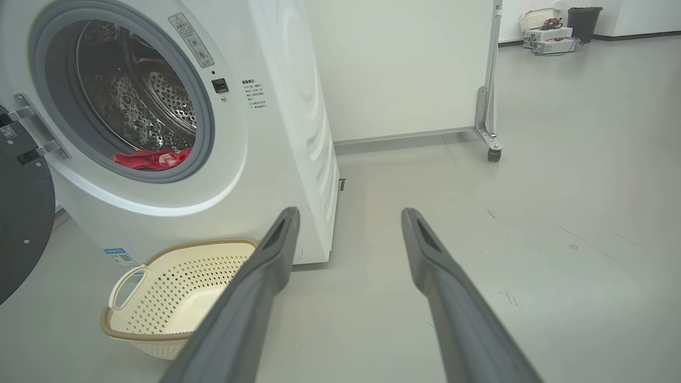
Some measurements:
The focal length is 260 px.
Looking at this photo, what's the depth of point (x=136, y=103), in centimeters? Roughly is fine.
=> About 55 centimeters
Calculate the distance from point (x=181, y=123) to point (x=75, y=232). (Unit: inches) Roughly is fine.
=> About 36 inches
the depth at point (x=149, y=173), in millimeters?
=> About 527 millimeters
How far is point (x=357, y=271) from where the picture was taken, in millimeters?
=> About 645 millimeters
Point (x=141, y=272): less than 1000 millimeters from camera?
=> Yep
